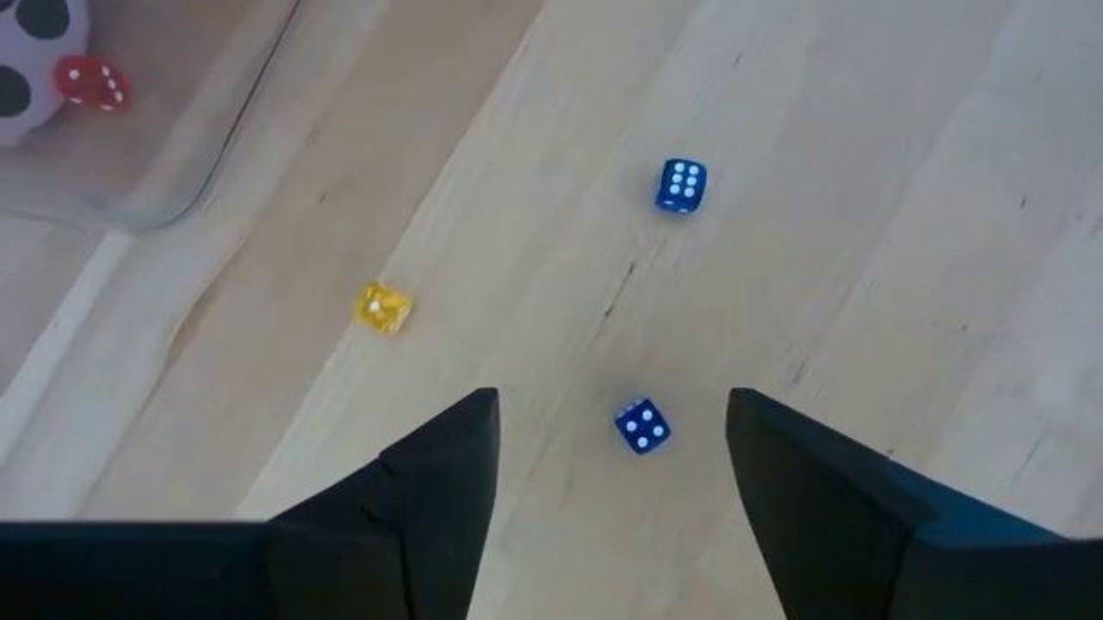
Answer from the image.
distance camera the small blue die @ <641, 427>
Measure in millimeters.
around 176 mm
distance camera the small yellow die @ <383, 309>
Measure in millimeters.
around 184 mm
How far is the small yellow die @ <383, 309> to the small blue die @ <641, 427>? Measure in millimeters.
around 92 mm
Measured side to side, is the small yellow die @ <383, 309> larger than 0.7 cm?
yes
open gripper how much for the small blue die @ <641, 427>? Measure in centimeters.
around 1.4 cm
